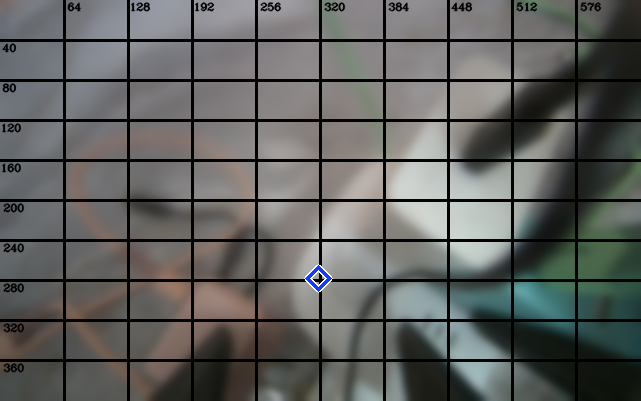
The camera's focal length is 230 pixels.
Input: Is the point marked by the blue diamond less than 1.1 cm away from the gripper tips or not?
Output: no
